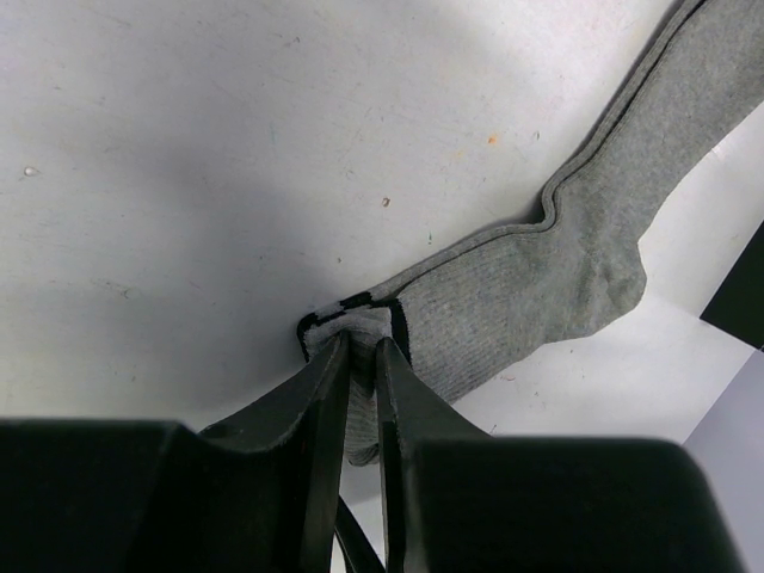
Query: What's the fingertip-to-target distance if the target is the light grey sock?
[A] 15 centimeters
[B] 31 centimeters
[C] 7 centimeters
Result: C
